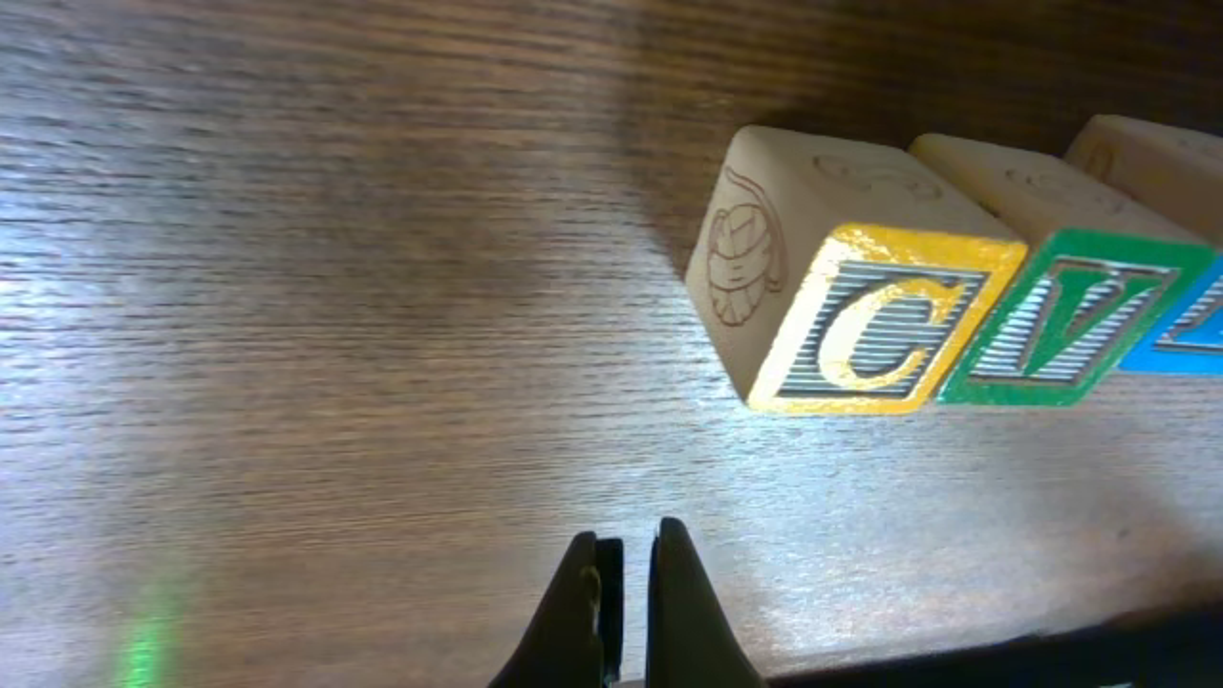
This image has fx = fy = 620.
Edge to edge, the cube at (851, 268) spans 4.1 cm.
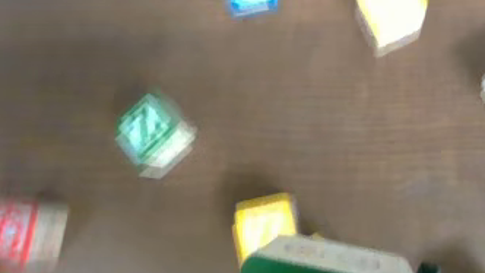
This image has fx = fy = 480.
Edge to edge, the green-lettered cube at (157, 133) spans 3.8 cm.
